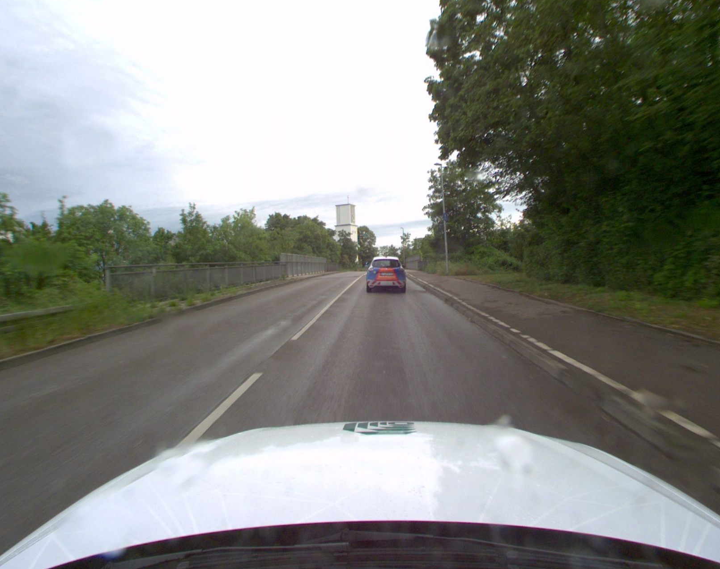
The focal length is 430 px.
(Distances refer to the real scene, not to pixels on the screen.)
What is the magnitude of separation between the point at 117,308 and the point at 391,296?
976cm

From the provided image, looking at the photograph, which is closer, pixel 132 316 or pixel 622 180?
pixel 132 316

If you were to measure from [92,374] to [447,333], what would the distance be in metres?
5.87

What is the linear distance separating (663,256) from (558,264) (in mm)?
5727

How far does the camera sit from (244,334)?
8.75 metres

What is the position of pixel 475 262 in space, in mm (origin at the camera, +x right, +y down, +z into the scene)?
(9279, -1816, 34472)

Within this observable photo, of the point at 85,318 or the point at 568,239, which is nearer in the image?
the point at 85,318

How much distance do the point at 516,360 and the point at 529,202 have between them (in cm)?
1759

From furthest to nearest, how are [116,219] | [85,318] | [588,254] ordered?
[116,219], [588,254], [85,318]

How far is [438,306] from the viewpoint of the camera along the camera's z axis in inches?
506

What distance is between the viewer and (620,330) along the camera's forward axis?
7260 mm

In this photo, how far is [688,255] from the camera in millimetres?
8901

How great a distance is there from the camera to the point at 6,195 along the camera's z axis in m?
12.3

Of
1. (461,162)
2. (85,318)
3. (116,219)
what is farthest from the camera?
(116,219)

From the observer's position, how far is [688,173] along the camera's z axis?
1056 cm

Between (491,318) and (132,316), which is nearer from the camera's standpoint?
(491,318)

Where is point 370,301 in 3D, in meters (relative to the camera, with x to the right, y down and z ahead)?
(0.36, 0.54, 14.70)

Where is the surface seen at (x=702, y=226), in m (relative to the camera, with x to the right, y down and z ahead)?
(7.02, -1.18, 8.64)

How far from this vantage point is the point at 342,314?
37.5 feet

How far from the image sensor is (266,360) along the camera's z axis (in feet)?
21.7

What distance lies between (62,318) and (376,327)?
6.19 meters

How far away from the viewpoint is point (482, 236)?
4292cm

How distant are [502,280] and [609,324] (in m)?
10.2
